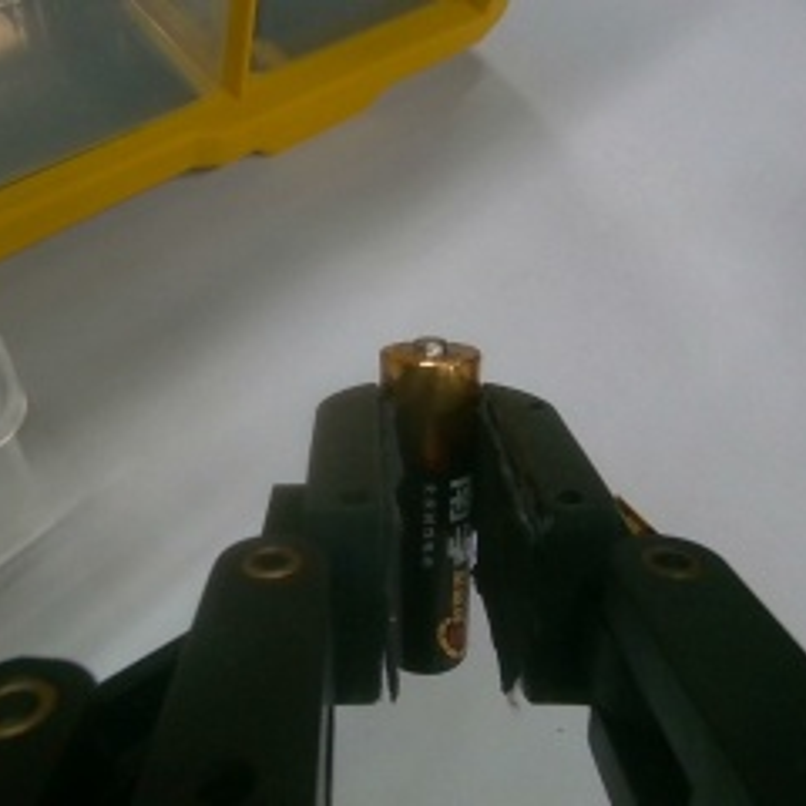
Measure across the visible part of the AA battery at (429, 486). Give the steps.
Actual span ≈ 4.5 cm
Opposite edges: (429, 337), (429, 673)
Span in pixels = 673 - 337 = 336 px
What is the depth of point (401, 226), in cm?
26.9
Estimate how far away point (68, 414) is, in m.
0.206
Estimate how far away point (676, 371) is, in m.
0.271
